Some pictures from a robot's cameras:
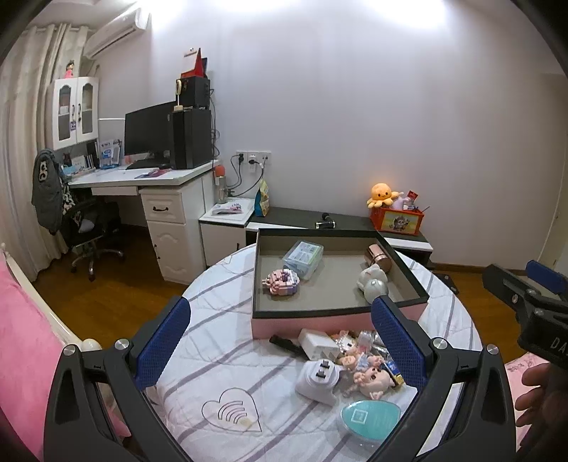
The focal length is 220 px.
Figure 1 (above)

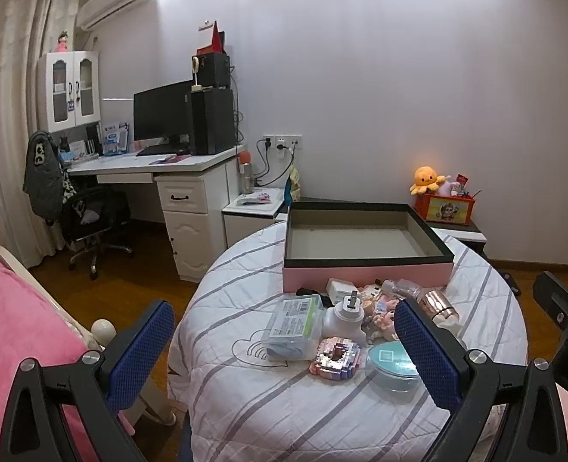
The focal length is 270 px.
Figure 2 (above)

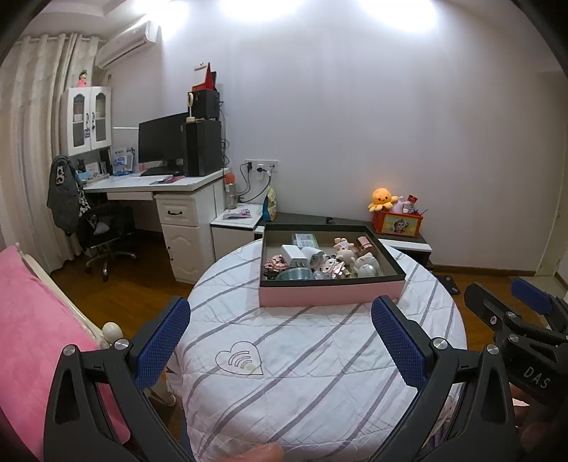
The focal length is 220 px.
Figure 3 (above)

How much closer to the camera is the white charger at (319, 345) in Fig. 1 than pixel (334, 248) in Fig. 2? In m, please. 0.271 meters
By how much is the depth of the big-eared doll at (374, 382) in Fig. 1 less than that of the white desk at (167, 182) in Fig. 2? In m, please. 1.063 meters
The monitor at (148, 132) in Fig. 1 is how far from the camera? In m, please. About 1.272 meters
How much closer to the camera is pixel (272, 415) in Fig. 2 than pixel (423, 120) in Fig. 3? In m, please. 0.935 meters
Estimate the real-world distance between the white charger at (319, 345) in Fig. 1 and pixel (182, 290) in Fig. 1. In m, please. About 1.298 meters
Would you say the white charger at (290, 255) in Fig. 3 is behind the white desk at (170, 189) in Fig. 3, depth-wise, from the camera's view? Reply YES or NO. NO
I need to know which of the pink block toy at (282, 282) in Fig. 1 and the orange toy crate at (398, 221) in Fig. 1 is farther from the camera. The orange toy crate
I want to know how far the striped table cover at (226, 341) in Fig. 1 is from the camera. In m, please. About 0.276 meters
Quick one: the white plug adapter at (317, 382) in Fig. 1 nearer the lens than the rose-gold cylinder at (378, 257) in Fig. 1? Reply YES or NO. YES
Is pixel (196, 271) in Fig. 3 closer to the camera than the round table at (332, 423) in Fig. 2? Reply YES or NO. NO
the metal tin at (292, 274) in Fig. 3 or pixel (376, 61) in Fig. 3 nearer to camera The metal tin at (292, 274) in Fig. 3
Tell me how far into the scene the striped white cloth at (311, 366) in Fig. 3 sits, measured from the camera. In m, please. About 0.263 meters
